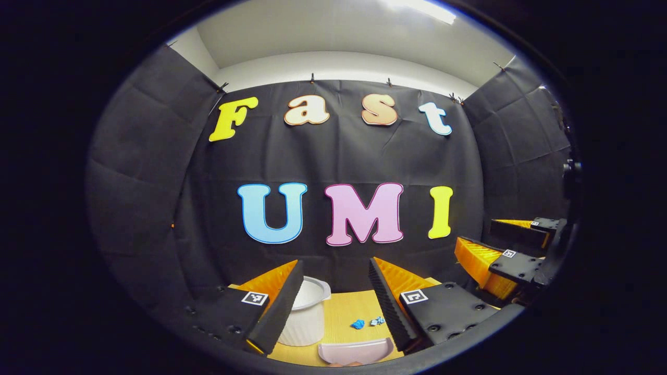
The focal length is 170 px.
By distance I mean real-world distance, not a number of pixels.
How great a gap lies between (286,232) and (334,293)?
1.355ft

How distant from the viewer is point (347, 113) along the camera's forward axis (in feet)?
2.50

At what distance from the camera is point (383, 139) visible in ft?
2.46

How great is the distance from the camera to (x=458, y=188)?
0.73 meters

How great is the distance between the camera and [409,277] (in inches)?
3.95

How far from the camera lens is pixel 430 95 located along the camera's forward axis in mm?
798

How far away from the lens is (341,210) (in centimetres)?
70.7

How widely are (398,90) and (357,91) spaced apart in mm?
278

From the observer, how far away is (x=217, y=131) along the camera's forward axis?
29.29 inches

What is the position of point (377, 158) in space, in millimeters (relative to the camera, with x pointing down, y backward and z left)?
(-169, -737, -207)

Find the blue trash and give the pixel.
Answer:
(358, 324)

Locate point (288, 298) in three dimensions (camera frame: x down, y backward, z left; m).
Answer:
(0.086, -0.092, 0.031)

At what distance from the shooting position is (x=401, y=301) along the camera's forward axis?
6.7 cm

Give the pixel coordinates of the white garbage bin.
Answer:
(307, 317)

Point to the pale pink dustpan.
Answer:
[357, 351]

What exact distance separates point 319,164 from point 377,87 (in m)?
0.65

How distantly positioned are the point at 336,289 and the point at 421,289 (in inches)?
30.55
